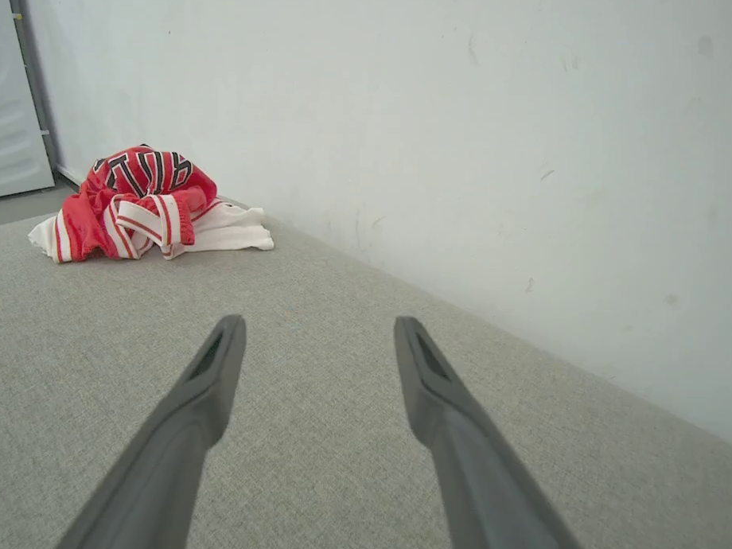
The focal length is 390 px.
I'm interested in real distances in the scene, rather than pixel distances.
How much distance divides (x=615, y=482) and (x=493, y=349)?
0.128m

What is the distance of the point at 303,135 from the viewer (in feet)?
2.017

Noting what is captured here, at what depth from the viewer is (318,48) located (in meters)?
0.541

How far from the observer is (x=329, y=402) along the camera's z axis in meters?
0.252

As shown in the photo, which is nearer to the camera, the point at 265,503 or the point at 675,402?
the point at 265,503

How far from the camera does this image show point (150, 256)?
0.371 metres

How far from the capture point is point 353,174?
1.912 feet

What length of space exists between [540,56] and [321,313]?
327 mm

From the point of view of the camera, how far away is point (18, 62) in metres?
1.151

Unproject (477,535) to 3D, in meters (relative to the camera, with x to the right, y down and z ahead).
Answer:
(0.016, 0.039, 0.059)

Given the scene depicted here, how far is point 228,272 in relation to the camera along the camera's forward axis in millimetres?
371

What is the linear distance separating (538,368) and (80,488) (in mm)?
333

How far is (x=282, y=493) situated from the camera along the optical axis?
19.6cm

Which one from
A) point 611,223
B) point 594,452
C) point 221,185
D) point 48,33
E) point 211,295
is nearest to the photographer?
point 594,452

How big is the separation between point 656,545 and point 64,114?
5.647ft

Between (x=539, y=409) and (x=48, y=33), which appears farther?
(x=48, y=33)

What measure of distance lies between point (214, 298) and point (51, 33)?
53.65 inches

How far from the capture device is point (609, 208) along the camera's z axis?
0.409m

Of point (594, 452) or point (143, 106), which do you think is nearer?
point (594, 452)

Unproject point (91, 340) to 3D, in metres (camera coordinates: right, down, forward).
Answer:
(-0.198, 0.048, 0.261)

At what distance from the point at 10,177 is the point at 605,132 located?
1.786 m

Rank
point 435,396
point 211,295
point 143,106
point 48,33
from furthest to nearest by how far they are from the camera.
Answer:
point 48,33, point 143,106, point 211,295, point 435,396

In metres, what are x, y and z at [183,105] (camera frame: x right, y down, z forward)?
(-0.384, -0.356, 0.783)
